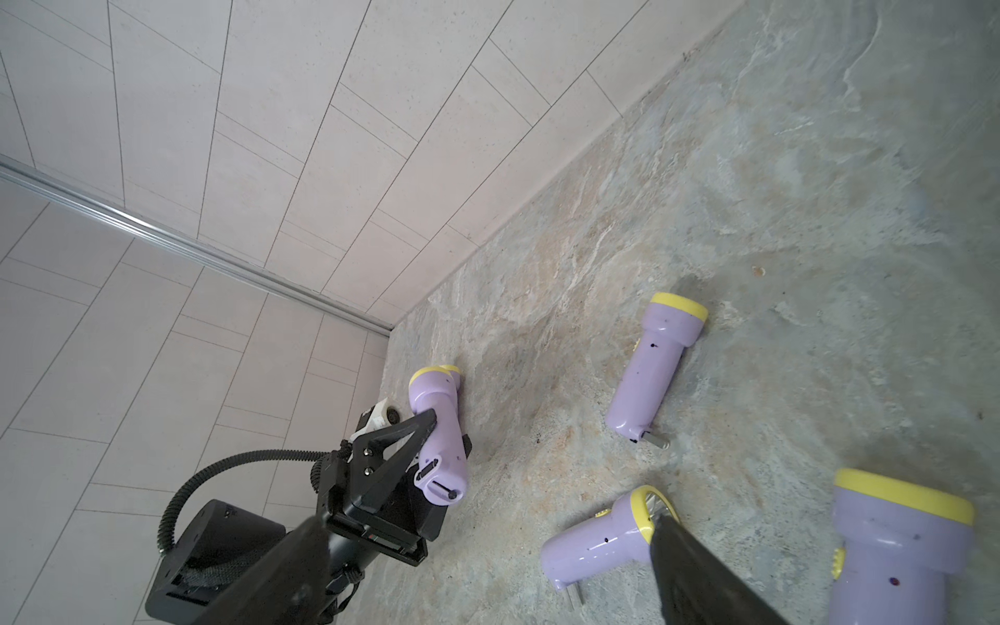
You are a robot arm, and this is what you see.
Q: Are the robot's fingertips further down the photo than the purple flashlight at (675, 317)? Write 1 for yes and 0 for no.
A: 1
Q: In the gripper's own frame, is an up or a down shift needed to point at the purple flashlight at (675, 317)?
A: Down
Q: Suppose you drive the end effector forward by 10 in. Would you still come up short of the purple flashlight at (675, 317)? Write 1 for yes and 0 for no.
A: 0
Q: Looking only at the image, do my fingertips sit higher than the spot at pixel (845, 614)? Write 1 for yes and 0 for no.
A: 1
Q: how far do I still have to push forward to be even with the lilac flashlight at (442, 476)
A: 5.0 in
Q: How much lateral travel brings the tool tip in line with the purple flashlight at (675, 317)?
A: Right: 6.2 in
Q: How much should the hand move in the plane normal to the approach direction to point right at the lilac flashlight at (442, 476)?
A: Left: 1.3 in and down: 4.7 in
